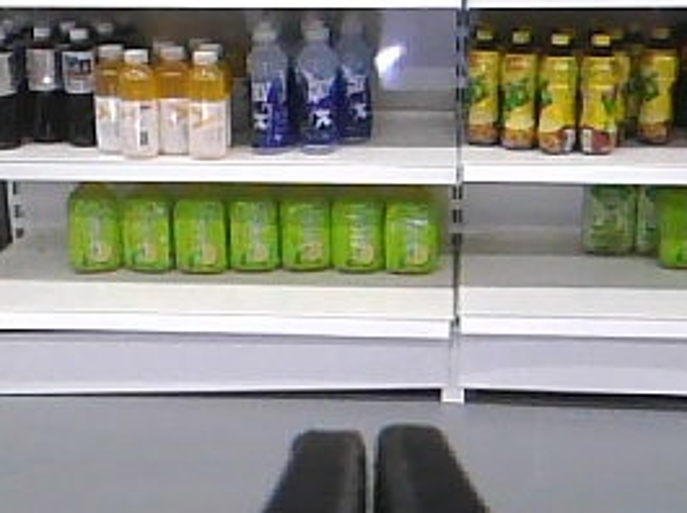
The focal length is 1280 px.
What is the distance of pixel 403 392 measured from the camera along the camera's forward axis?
2213mm

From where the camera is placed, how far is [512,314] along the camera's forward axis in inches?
84.64

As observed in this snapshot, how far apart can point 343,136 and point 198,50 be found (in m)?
0.292

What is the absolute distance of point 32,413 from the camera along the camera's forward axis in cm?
217.8

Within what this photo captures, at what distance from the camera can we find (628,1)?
200.9 cm

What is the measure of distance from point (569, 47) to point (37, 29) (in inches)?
35.71

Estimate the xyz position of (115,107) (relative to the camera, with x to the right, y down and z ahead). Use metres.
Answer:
(-0.380, -0.248, 2.127)

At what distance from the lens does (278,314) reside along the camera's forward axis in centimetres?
216.8

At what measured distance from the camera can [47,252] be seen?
2447mm

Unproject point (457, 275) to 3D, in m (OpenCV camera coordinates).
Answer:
(0.204, 0.035, 2.303)

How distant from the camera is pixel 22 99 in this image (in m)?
2.234

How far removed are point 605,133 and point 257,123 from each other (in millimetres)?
581

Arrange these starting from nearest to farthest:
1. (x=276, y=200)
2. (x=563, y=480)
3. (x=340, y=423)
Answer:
(x=563, y=480)
(x=340, y=423)
(x=276, y=200)

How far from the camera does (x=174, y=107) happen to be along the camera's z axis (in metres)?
2.115

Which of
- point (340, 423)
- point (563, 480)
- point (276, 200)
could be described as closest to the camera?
point (563, 480)

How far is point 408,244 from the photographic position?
7.497 feet

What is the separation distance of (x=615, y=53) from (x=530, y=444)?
0.657 m

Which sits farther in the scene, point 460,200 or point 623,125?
point 460,200

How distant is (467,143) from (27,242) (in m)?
0.896

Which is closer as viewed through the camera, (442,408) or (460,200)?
(442,408)

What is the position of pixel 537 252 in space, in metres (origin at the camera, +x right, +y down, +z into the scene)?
(0.363, -0.007, 2.399)

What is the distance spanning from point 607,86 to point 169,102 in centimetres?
72.2

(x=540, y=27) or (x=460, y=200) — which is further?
(x=460, y=200)
